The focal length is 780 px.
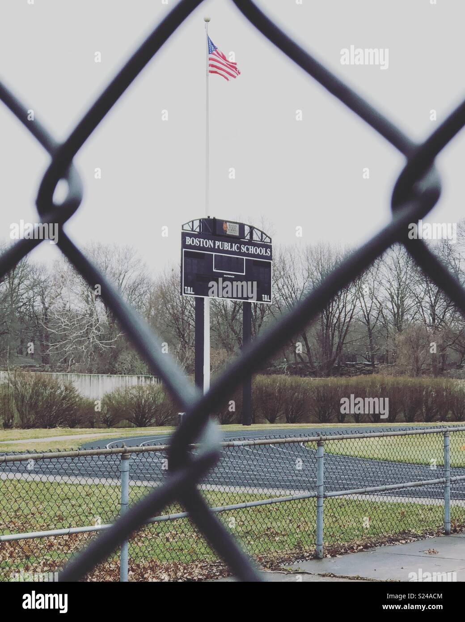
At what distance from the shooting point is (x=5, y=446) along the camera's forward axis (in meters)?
19.1

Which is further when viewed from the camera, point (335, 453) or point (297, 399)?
point (297, 399)

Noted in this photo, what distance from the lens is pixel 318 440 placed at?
289 inches

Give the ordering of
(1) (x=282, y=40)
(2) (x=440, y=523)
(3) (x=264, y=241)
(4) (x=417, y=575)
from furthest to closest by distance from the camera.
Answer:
(3) (x=264, y=241) → (2) (x=440, y=523) → (4) (x=417, y=575) → (1) (x=282, y=40)

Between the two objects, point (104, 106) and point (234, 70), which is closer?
point (104, 106)

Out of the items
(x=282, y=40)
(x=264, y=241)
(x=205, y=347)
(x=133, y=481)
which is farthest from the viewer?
(x=264, y=241)

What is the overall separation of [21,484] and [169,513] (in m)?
5.99

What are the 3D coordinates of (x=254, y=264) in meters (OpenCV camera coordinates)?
(0.73, -1.55, 25.98)

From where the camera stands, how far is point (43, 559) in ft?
22.8

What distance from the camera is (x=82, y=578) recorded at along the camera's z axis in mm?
1310

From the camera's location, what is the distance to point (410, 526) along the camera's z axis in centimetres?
873

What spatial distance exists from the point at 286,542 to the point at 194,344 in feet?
68.8

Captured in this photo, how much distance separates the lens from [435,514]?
31.4 ft

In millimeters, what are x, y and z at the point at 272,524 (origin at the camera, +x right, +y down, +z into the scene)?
(456, 2399, 8750)

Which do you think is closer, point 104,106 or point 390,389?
point 104,106

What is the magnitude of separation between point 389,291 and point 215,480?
26.8 ft

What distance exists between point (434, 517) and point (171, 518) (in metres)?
4.68

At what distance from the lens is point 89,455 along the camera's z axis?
550cm

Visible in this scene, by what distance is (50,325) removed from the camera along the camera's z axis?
11.5 ft

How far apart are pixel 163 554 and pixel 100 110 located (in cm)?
641

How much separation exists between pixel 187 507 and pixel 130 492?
9.64 meters

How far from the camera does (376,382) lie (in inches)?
1296

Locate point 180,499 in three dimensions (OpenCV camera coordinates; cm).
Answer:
(-8, 28, 118)
